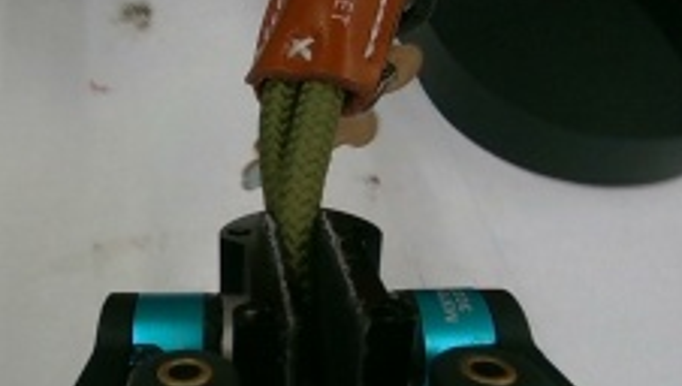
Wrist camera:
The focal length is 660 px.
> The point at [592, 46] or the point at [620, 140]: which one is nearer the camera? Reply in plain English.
It's the point at [620, 140].
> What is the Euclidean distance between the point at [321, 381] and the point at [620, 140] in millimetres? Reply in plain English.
~220 mm
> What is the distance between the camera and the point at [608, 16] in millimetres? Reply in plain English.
Approximately 375 mm.
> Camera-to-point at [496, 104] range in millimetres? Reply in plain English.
Close to 287 mm.
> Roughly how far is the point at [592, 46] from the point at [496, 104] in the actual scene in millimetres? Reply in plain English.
approx 102 mm
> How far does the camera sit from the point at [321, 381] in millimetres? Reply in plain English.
Its depth is about 91 mm.
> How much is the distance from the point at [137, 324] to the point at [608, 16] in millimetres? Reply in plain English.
roughly 352 mm
